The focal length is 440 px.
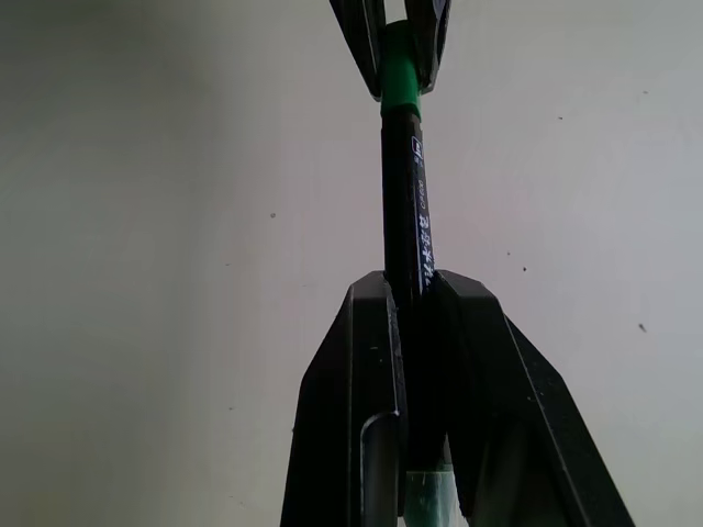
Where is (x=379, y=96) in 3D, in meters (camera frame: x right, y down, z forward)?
(0.009, -0.045, 0.116)

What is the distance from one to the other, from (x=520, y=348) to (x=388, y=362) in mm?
20

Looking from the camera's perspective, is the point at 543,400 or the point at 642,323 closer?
the point at 543,400

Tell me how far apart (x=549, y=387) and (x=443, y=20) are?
94 mm

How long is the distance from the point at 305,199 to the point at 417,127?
0.072 m

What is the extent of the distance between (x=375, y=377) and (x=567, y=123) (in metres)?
0.189

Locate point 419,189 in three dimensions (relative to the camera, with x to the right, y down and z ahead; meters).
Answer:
(0.016, -0.017, 0.098)

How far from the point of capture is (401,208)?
3.75 inches

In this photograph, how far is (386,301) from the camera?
0.074 meters

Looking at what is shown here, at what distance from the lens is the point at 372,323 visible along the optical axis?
70mm

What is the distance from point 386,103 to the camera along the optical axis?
0.352 ft

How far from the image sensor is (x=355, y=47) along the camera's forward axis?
112 mm

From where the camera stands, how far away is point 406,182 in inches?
3.83

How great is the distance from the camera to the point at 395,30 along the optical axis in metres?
0.112

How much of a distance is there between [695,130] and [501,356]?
220mm

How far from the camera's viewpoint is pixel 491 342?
6.6 centimetres

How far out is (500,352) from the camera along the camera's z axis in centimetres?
6.5

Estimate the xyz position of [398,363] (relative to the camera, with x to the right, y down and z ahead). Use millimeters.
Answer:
(8, 15, 66)
